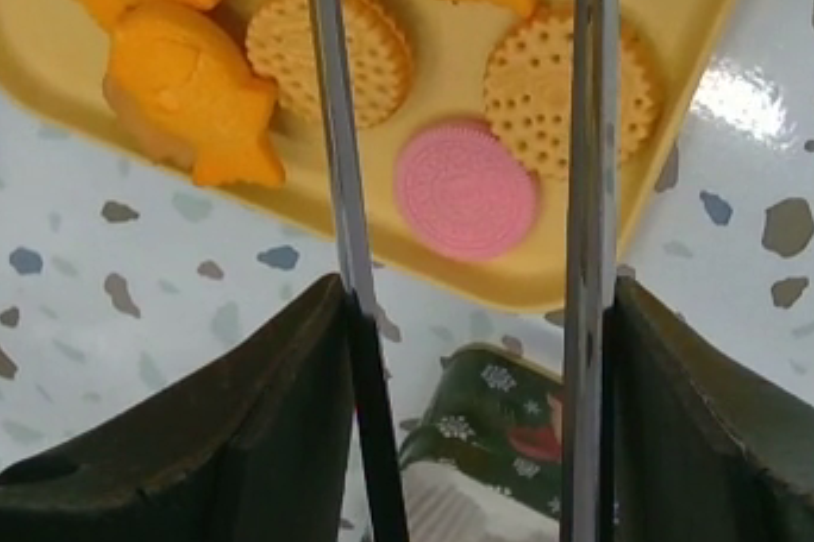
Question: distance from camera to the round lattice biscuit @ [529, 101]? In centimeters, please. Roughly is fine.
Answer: 25 cm

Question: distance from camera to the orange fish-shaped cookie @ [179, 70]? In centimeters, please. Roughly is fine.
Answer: 26 cm

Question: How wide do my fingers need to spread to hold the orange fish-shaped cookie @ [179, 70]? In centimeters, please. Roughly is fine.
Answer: 3 cm

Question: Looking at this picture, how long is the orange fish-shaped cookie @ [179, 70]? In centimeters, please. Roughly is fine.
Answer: 6 cm

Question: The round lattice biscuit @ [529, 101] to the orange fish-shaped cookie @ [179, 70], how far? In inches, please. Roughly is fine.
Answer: 4 in

